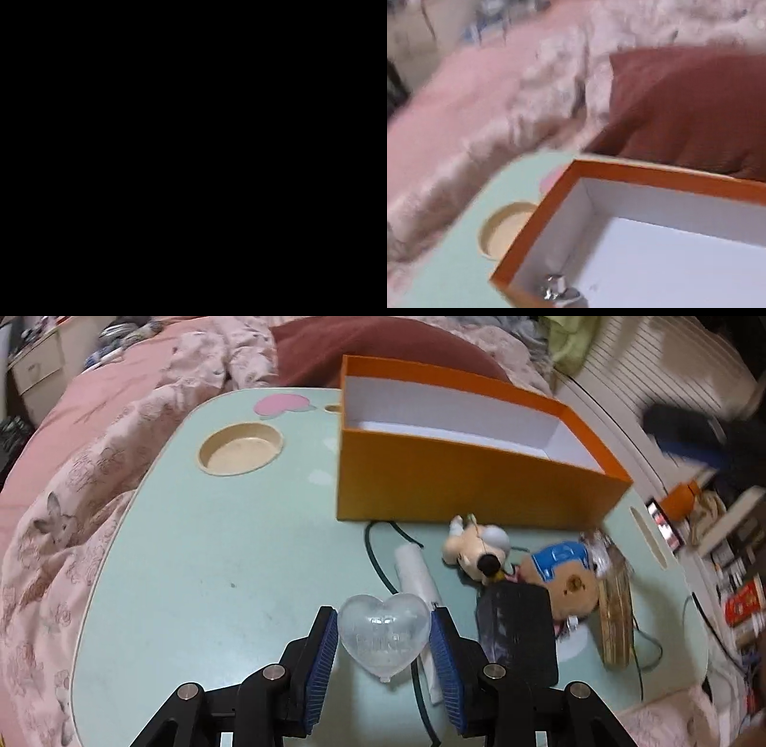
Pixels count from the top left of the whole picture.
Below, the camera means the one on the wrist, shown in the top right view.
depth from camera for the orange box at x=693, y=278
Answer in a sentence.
Looking through the camera, the orange box at x=693, y=278 is about 24.8 cm away.
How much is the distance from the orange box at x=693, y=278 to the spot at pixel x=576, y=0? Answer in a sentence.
The distance from the orange box at x=693, y=278 to the spot at pixel x=576, y=0 is 132.6 cm.
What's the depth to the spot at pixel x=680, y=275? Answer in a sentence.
Relative to the camera, the spot at pixel x=680, y=275 sits at a depth of 25.4 cm.
